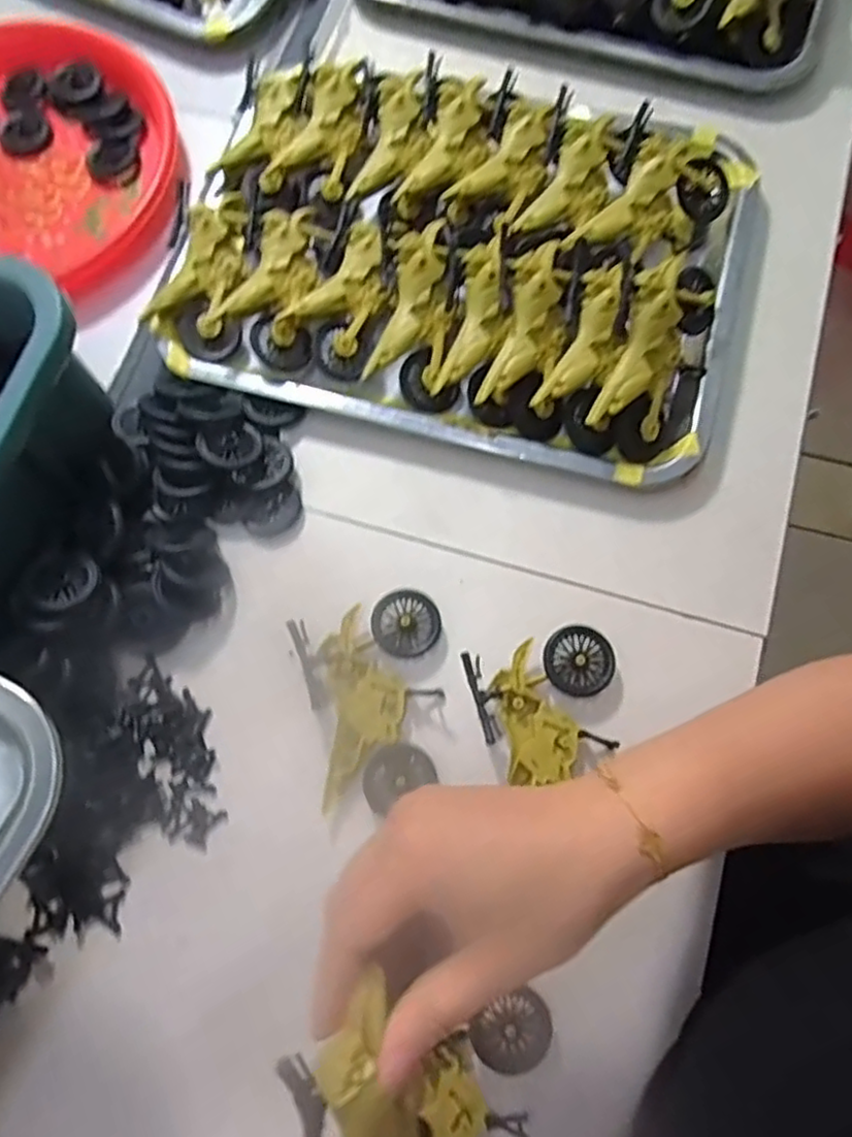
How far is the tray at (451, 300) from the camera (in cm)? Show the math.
Edge pixels: (189, 210), (728, 335)
Real size ≈ 34.2 cm
Apparent size = √((728 - 189)² + (335 - 210)²) = 553 px
Focal length ≈ 690 px
Distance from the camera = focal length · real size / apparent size = 690 · 34.2 / 553 = 42.7 cm
